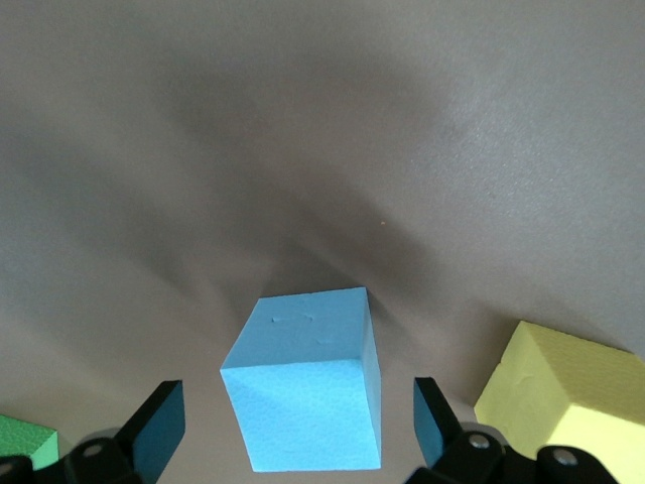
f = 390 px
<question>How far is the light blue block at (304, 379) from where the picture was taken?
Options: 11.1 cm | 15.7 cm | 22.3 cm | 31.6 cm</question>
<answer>15.7 cm</answer>
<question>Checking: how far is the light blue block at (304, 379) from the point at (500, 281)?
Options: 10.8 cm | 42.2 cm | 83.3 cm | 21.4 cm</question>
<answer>10.8 cm</answer>
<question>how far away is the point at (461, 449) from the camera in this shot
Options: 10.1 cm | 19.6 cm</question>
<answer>10.1 cm</answer>
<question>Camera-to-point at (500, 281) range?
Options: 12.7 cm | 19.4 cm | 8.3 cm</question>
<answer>19.4 cm</answer>
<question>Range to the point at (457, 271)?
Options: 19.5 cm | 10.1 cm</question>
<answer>19.5 cm</answer>
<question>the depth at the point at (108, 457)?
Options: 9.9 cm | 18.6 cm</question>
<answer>9.9 cm</answer>
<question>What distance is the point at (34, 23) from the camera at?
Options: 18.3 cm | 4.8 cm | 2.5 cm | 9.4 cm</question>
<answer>18.3 cm</answer>
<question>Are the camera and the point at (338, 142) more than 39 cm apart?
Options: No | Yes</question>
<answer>No</answer>
